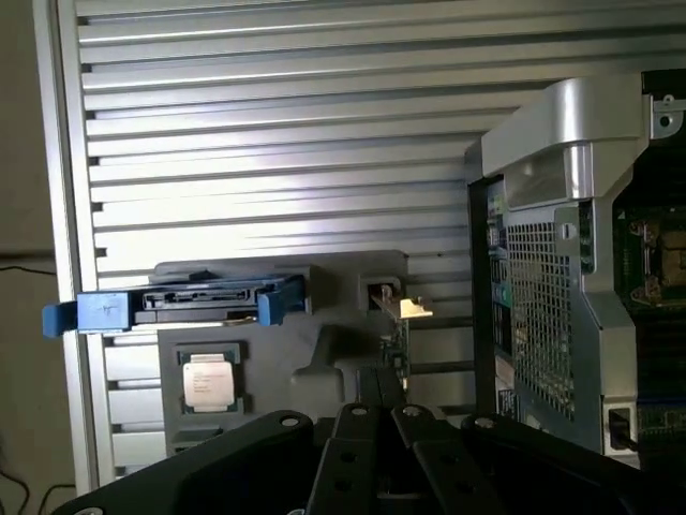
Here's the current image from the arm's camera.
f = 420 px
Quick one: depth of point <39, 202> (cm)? 120.2 centimetres
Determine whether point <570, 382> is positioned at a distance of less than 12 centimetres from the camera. No
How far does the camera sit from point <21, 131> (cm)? 119.4 centimetres
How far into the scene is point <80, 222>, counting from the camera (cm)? 36.9 centimetres
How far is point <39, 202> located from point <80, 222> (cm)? 106.1 centimetres
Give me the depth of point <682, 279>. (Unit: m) 0.343 metres
